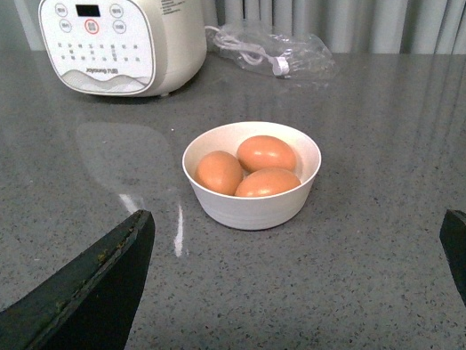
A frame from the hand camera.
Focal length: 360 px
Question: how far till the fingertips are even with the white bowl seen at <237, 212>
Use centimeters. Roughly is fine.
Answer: 13

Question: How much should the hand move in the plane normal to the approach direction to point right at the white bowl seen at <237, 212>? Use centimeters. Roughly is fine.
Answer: left 3 and down 12

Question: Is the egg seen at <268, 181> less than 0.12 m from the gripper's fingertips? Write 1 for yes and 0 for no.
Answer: 0

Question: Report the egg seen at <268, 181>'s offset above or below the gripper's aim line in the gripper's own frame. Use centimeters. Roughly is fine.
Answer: down 10

